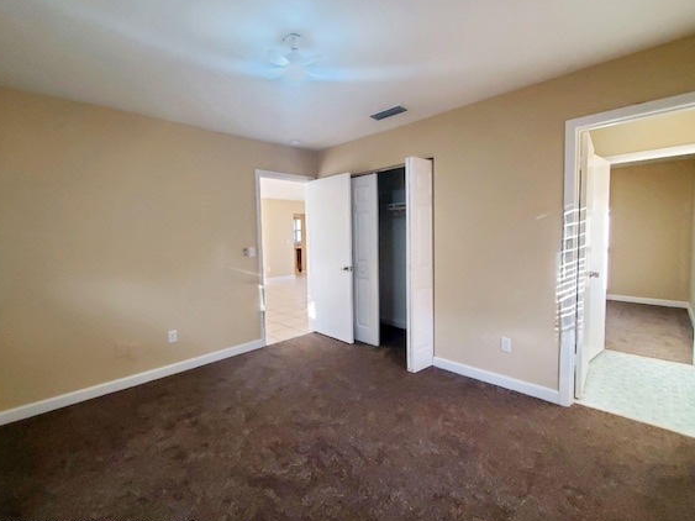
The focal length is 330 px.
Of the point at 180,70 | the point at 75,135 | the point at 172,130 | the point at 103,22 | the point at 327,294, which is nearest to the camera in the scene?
the point at 103,22

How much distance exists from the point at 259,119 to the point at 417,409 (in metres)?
2.96

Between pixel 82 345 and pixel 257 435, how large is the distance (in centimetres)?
175

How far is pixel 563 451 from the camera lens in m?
2.09

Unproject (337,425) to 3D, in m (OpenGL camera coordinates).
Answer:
(-0.08, -1.19, -2.39)

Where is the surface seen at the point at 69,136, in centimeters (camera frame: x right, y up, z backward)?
(-227, 101, -263)

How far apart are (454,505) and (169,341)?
9.31ft

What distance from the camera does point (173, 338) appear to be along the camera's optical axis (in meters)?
3.28

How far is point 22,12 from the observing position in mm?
1601

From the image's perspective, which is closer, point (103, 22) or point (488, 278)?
point (103, 22)

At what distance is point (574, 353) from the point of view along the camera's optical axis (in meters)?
2.61

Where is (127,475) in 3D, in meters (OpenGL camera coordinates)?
(-1.29, -1.26, -1.90)

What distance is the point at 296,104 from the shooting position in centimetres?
285

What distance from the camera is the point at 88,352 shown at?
9.09 feet

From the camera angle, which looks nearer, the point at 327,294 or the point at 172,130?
the point at 172,130

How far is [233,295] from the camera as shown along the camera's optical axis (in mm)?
3730

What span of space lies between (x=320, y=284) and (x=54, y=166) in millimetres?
2918

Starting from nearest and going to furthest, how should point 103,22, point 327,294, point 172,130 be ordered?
point 103,22 → point 172,130 → point 327,294

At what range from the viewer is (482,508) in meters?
1.66

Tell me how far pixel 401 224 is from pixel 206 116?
2.82 meters

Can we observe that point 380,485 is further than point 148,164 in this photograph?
No

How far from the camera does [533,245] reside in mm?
2716

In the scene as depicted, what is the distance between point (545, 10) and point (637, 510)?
2545 millimetres
